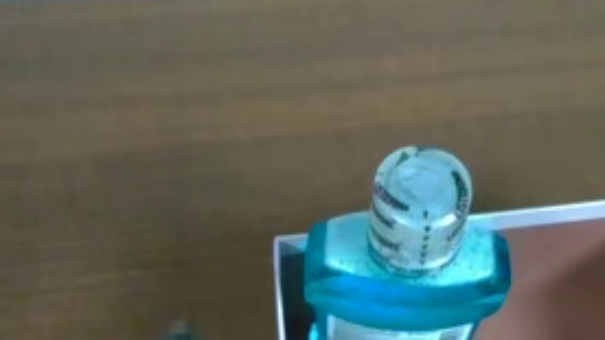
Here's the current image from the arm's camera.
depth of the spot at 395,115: 47 centimetres.
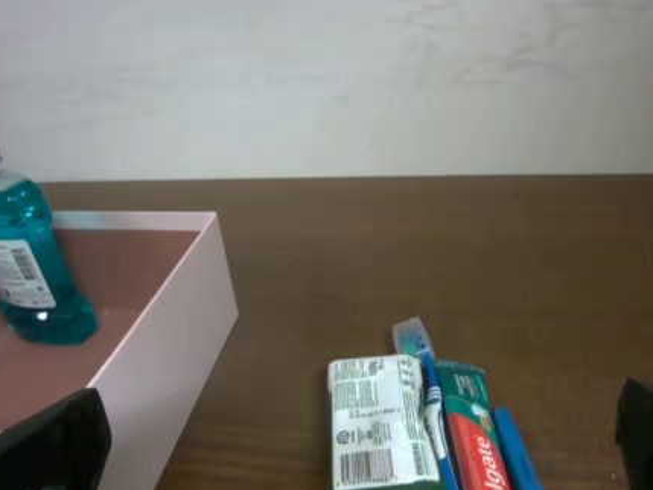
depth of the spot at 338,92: 58 centimetres.
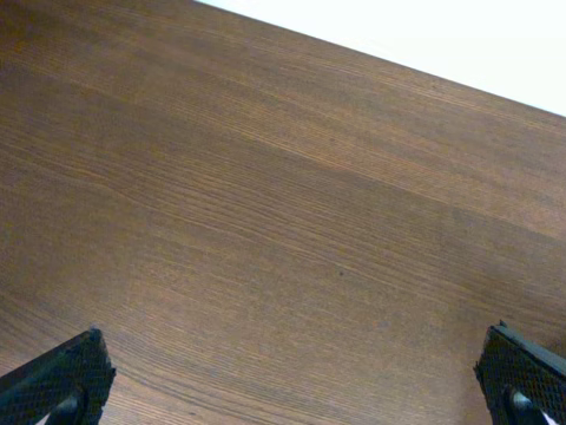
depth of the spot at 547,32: 35 centimetres.
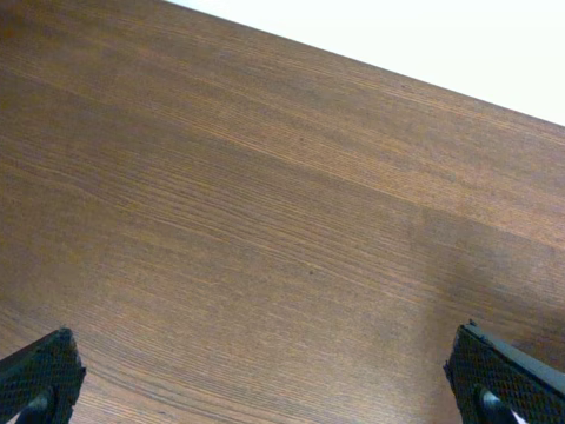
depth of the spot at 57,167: 40 centimetres.
